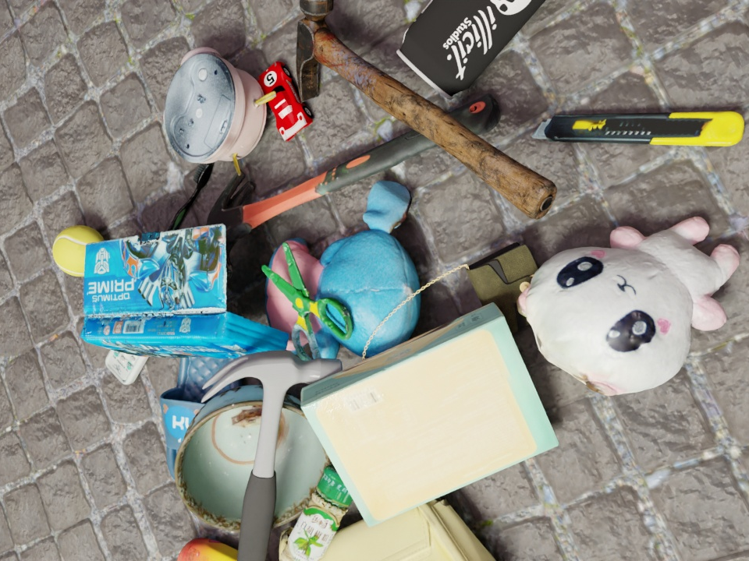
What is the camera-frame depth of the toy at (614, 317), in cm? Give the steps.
Edges: (517, 310), (724, 310)
True size across the view ≈ 17.4 cm
Size in pixels = 724 - 517 = 207 px
Focal length ≈ 720 px
Depth = focal length · true size / size in pixels = 720 · 17.4 / 207 = 60.5 cm
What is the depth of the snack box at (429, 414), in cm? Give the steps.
Edges: (330, 461), (529, 371)
True size across the view ≈ 19.7 cm
Size in pixels = √((529 - 330)² + (461 - 371)²) = 218 px
Depth = focal length · true size / size in pixels = 720 · 19.7 / 218 = 65.1 cm
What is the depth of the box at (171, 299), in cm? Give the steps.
Edges: (80, 336), (288, 336)
True size across the view ≈ 22.2 cm
Size in pixels = 288 - 80 = 208 px
Depth = focal length · true size / size in pixels = 720 · 22.2 / 208 = 76.8 cm
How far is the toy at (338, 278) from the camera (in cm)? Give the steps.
Edges: (375, 183), (374, 354)
True size across the view ≈ 17.6 cm
Size in pixels = √((375 - 374)² + (354 - 183)²) = 171 px
Depth = focal length · true size / size in pixels = 720 · 17.6 / 171 = 74.1 cm
